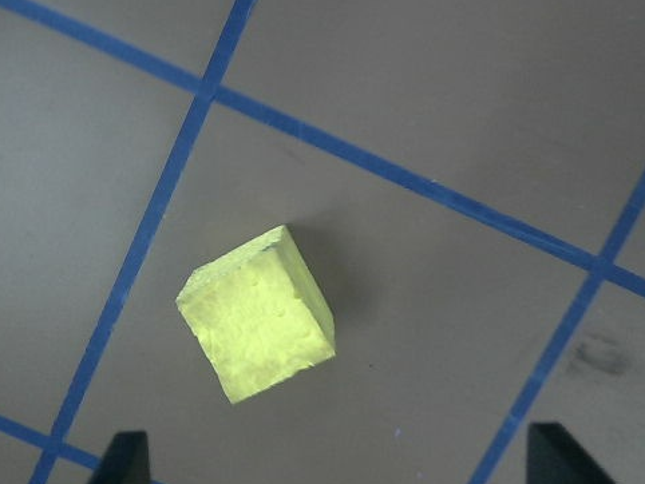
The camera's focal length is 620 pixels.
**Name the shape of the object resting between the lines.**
A cube

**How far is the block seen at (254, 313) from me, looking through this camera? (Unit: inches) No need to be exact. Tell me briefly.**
About 12 inches.

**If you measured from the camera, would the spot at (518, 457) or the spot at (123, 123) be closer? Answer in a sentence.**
The spot at (123, 123) is nearer.

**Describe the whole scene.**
A single yellow cube with slightly rough faces sits on a grey surface crossed by blue lines. Two dark, blurry shapes, probably the gripper's fingertips, poke in at the bottom edge. A faint dark smudge marks the surface on the right.

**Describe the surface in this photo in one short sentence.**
It is a flat grey surface marked with a grid of blue lines.

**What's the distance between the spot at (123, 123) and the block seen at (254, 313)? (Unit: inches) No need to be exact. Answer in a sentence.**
That's roughly 5 inches.

